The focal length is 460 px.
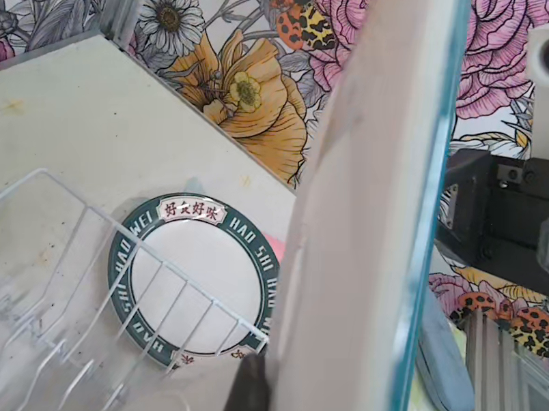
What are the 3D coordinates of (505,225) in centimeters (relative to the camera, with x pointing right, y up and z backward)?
(13.6, -0.9, -27.4)

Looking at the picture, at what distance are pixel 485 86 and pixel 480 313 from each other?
35.1cm

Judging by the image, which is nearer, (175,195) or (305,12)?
(175,195)

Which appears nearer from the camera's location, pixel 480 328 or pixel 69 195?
pixel 69 195

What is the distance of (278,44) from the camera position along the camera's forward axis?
0.658 metres

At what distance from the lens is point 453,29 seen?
0.059 metres

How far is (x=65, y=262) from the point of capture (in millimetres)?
474

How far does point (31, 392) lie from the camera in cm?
40.6

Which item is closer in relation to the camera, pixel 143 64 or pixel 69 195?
pixel 69 195

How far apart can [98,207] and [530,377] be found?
658 mm

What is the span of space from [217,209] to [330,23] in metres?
0.283

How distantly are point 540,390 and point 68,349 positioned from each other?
659 mm

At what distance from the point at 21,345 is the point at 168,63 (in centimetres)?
47.5

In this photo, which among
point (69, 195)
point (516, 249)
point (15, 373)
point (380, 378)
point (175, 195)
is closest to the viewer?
point (380, 378)

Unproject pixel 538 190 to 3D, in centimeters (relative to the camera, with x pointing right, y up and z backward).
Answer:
(14.8, 0.9, -25.6)

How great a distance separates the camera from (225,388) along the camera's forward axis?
0.303 metres

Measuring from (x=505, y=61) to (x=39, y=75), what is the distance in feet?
1.958

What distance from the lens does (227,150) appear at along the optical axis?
68.1 cm

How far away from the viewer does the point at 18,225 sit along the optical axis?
47.1 centimetres

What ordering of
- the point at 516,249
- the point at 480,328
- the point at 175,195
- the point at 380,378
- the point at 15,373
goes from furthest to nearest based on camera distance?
the point at 480,328 > the point at 175,195 > the point at 15,373 > the point at 516,249 > the point at 380,378

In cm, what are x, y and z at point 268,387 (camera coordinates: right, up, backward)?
(-0.1, -2.9, -8.8)

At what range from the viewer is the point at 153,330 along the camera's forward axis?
46.7 cm

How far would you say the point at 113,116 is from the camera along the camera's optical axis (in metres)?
0.609
